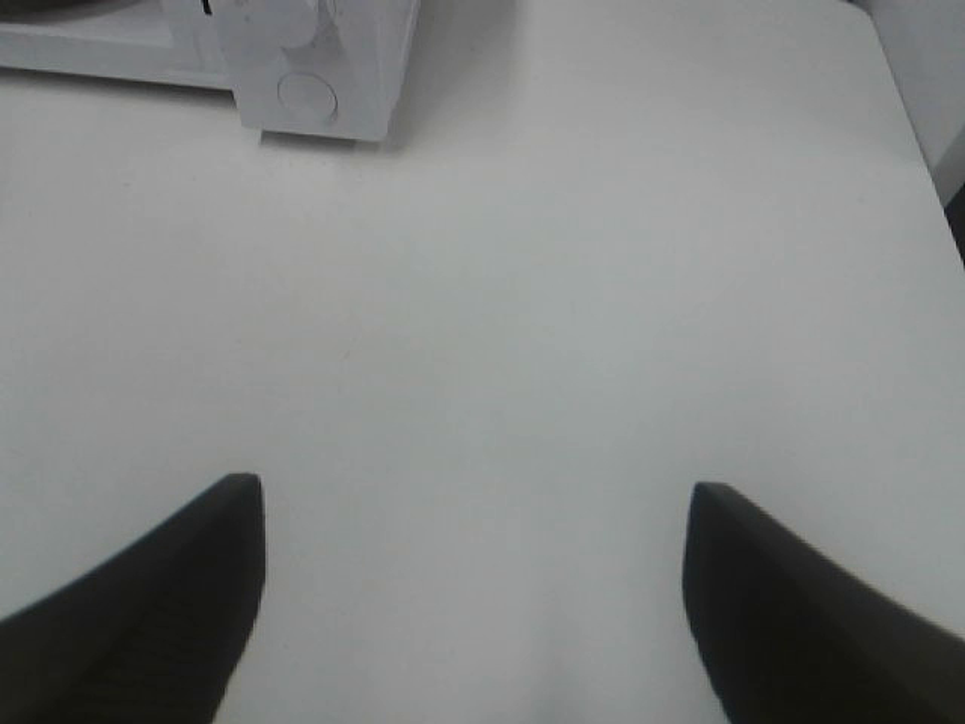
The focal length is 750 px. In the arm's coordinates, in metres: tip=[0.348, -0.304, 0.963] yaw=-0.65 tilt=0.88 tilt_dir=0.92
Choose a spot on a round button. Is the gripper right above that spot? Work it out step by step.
Round button: pixel (306, 94)
Going straight down, the gripper lands at: (474, 666)
Gap right in the image: about -0.090 m
Gap up in the image: about 0.283 m
Image right, in the arm's axes = (cos(yaw), sin(yaw)) = (cos(-0.65), sin(-0.65)) = (0.796, -0.605)
Image up, in the arm's axes = (-sin(yaw), cos(yaw)) = (0.605, 0.796)
Move = gap right * image right + gap up * image up = -0.090 * (0.796, -0.605) + 0.283 * (0.605, 0.796) = (0.100, 0.280) m
Target = tip + move = (0.348, -0.304) + (0.100, 0.280) = (0.448, -0.024) m
Length of the move = sqrt(0.100^2 + 0.280^2) = 0.297 m
Lined up (within 0.02 m)? 0.297 >= 0.02, so no
